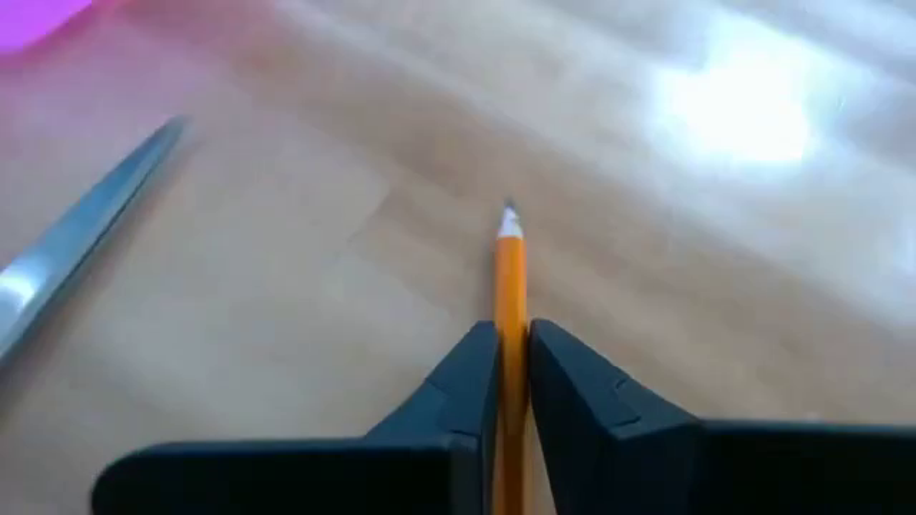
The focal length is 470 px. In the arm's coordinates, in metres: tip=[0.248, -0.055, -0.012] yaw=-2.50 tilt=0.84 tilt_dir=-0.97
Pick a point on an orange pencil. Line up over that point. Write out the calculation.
Orange pencil: pixel (510, 272)
Going straight down, the gripper lands at: (504, 358)
Gap right in the picture ≈ 0.002 m
Gap up in the picture ≈ 0.021 m
Picture right, in the arm's axes = (cos(yaw), sin(yaw)) = (cos(-2.50), sin(-2.50)) = (-0.801, -0.598)
Picture up, in the arm's axes = (-sin(yaw), cos(yaw)) = (0.598, -0.801)
Move = gap right * picture right + gap up * picture up = 0.002 * (-0.801, -0.598) + 0.021 * (0.598, -0.801) = (0.011, -0.018) m
Goal = tip + move = (0.248, -0.055) + (0.011, -0.018) = (0.259, -0.073) m
Length of the move = sqrt(0.011^2 + (-0.018)^2) = 0.021 m
Already lined up (within 0.02 m)? 0.021 >= 0.02, so no
